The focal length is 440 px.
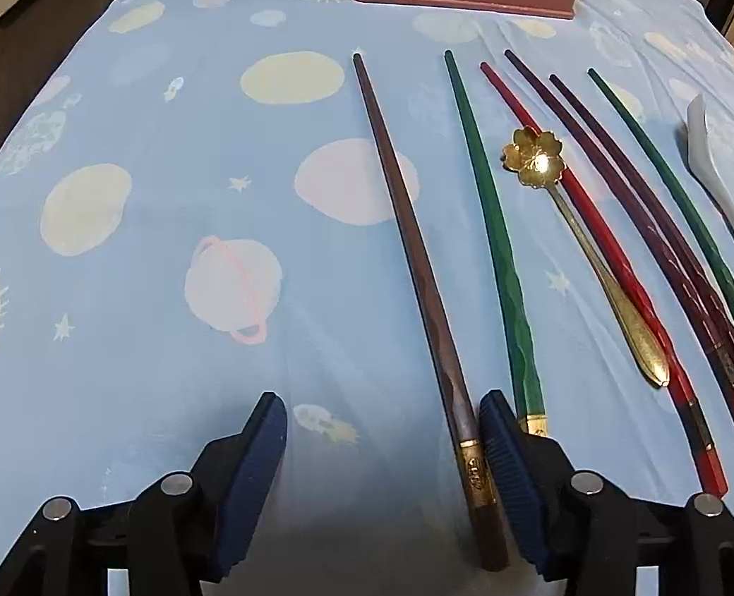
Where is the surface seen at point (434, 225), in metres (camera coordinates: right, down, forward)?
(0.025, -0.027, 0.159)

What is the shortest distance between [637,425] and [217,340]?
14.4cm

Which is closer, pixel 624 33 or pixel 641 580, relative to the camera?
pixel 641 580

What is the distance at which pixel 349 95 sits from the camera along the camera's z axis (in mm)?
195

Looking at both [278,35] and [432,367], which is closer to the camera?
[432,367]

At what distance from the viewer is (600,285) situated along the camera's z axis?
0.488 ft

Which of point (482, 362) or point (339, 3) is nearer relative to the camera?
point (482, 362)

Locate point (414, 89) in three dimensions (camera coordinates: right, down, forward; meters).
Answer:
(0.023, -0.105, 0.200)

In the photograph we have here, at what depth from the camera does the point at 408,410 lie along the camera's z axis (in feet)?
0.41

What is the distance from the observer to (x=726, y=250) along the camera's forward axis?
16.2cm

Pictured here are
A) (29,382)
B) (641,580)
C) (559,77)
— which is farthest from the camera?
(559,77)

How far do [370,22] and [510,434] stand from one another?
25.2 centimetres

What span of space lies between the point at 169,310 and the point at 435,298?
0.09m

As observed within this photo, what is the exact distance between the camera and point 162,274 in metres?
0.14

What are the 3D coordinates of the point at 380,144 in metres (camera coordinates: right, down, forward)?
(0.005, -0.066, 0.178)

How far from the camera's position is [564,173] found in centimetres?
17.2

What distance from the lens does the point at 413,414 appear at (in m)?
0.12

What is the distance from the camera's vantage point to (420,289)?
0.477ft

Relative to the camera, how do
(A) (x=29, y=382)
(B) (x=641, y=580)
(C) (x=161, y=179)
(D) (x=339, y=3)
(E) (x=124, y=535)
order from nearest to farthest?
(E) (x=124, y=535), (B) (x=641, y=580), (A) (x=29, y=382), (C) (x=161, y=179), (D) (x=339, y=3)

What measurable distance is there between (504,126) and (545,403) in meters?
0.13

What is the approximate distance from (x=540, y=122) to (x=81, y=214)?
0.22 m

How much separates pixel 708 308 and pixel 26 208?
318 mm

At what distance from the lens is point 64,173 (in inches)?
6.70
